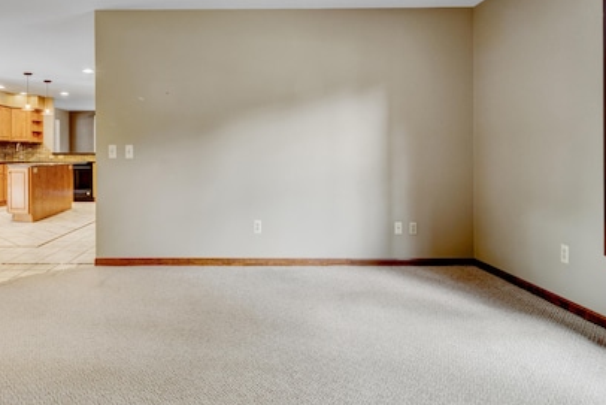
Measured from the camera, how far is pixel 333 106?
3.87m

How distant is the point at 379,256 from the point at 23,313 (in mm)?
2966

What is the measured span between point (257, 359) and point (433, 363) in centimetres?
87

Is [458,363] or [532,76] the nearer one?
[458,363]

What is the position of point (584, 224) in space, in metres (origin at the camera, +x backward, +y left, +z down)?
(-2.97, -1.74, 0.12)

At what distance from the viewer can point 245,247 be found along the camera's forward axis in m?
3.90

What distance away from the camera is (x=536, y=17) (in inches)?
127

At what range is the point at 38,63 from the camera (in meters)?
5.28

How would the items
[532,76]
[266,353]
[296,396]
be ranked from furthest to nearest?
[532,76] → [266,353] → [296,396]

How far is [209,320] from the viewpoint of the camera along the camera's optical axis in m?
2.63

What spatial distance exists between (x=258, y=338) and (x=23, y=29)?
13.1ft

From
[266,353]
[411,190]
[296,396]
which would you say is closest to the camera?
[296,396]

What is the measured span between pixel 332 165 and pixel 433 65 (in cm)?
131

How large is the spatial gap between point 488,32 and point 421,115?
88 centimetres

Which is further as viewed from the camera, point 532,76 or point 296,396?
point 532,76

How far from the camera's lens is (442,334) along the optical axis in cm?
263

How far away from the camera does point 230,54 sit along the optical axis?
12.1 feet

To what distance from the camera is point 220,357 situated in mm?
2165

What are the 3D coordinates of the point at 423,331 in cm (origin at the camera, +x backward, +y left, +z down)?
(-266, -67, 74)

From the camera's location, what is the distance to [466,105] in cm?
406

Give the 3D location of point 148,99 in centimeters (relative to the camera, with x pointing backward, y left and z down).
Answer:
(-363, 145, -96)

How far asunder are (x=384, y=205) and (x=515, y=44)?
1.67m

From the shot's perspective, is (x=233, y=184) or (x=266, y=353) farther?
(x=233, y=184)
